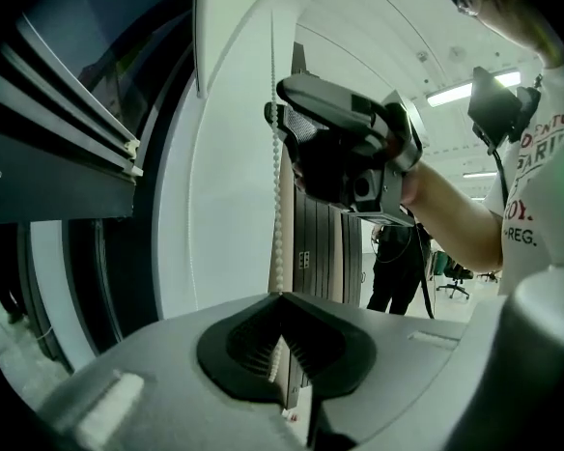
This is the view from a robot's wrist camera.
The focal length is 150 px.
Report the depth value at the point at (209, 145). I need it in metres.

The depth of the point at (209, 145) is 0.256 m.

From the point at (236, 142), how far is the point at (324, 272) in metres?

The point at (236, 142) and the point at (324, 272) sit about 0.495 m from each other.

Work out how far the point at (254, 101) is from the camera's viewpoint. I need it in metres.

The point at (254, 101) has a depth from the camera of 0.282 m.

Out of the point at (230, 91) and the point at (324, 272), which is closer in?

The nearer to the camera, of the point at (230, 91) and the point at (324, 272), is the point at (230, 91).

Is it the point at (343, 190) or the point at (236, 142) that's closer to the camera?

Comparing how far the point at (343, 190) and the point at (236, 142) are from the camera, the nearer is the point at (343, 190).

Find the depth of the point at (409, 186). I need it in metres.

The depth of the point at (409, 186) is 0.139 m.

Length of the straight line joining the point at (343, 190) and the point at (409, 186) in metres?

From the point at (343, 190) to the point at (409, 186) it is 0.086 m.

